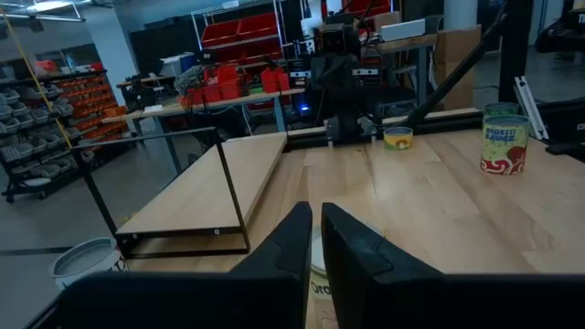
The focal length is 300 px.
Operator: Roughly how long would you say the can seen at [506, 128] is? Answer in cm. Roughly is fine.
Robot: About 10 cm
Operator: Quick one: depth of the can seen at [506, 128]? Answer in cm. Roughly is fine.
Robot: About 46 cm
